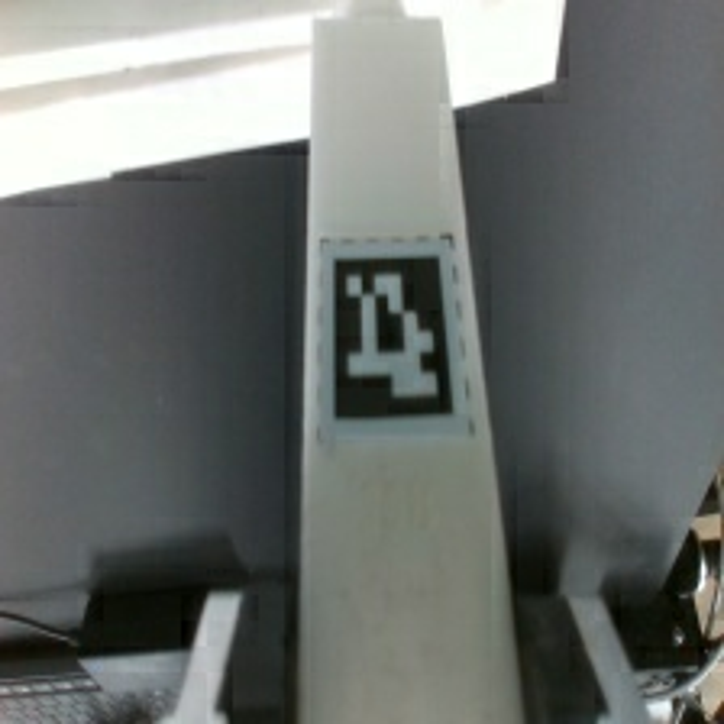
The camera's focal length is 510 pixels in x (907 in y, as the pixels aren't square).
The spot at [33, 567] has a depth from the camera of 425 mm.
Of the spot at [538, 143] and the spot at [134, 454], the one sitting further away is the spot at [134, 454].
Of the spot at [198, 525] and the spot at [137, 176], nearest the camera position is the spot at [137, 176].
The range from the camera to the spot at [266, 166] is 244 mm.
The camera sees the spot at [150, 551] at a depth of 418 mm.
